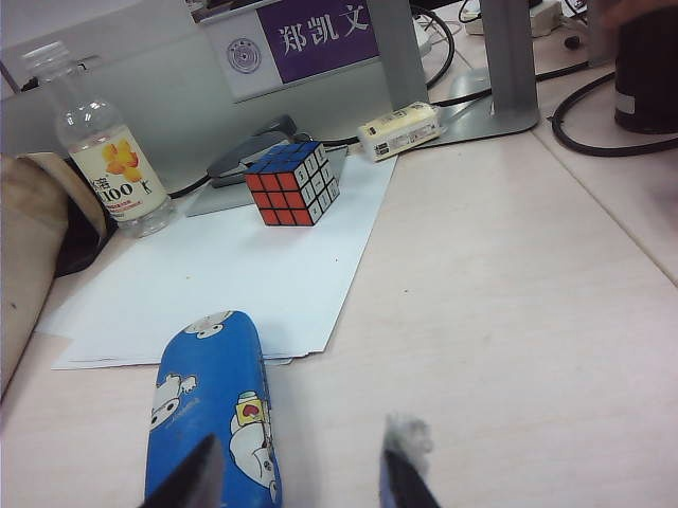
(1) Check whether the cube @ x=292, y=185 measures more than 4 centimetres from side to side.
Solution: Yep.
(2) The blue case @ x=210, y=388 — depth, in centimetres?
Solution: 25.5 centimetres.
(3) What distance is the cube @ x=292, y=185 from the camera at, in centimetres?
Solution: 42.0 centimetres.
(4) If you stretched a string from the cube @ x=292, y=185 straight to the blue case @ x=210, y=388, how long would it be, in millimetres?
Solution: 212 millimetres.
